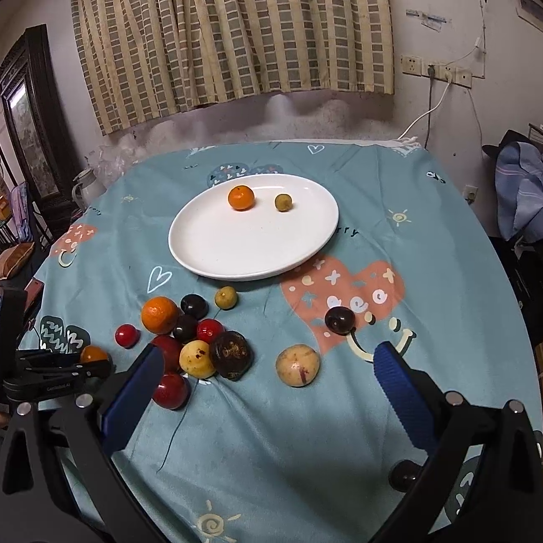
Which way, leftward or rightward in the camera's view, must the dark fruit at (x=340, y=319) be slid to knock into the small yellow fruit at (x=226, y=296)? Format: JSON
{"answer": "leftward"}

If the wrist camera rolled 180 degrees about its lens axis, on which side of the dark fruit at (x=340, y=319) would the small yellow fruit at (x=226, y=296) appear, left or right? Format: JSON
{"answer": "right"}

